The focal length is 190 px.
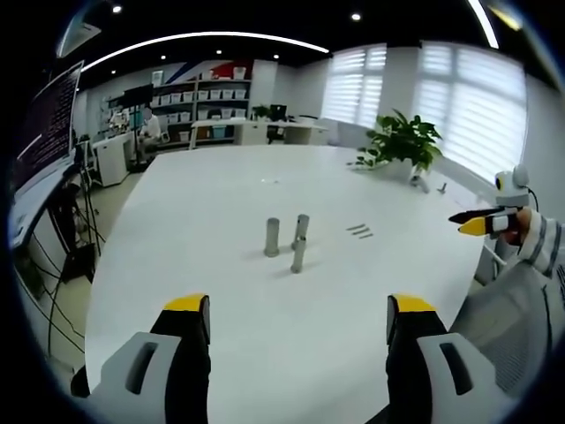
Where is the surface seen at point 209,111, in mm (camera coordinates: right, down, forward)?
(-2244, -2747, 3989)

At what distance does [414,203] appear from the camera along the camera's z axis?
24.33 inches

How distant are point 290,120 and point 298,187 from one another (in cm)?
363.9

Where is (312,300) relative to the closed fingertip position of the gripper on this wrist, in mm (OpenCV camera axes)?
(21, 59, 128)

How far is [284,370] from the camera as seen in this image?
0.154 metres

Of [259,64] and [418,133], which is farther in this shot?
[259,64]

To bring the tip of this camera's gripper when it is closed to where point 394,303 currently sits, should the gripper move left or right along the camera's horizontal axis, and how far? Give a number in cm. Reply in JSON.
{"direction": "right", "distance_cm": 5.5}

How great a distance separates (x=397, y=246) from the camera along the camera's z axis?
1.222ft

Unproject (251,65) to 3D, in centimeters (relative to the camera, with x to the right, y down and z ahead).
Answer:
(-125.4, -428.0, 394.4)

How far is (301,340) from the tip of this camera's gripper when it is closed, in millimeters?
117

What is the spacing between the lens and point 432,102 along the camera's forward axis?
1.695 meters

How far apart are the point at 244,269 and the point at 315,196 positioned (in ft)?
1.055

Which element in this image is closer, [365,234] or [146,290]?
[146,290]

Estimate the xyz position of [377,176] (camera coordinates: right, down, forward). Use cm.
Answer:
(39.9, -19.7, 83.9)

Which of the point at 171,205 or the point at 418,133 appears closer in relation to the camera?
the point at 171,205

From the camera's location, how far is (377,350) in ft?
0.583

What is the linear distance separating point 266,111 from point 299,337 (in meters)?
3.517

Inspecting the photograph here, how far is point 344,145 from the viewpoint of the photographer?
1.418m

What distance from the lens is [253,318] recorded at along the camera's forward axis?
20.8 cm

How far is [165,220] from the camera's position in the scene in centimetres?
34.2

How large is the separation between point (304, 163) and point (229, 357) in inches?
30.06

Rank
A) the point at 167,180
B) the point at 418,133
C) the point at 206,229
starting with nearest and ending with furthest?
the point at 206,229 < the point at 167,180 < the point at 418,133

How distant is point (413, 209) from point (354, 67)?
3.833 metres

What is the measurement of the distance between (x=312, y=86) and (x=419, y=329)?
216.38 inches

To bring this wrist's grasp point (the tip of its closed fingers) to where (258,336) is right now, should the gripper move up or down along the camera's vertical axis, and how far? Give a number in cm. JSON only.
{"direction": "down", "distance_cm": 8.4}

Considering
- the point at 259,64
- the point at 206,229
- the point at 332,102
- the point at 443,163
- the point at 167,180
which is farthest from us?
the point at 259,64

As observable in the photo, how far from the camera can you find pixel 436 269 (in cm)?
31.3
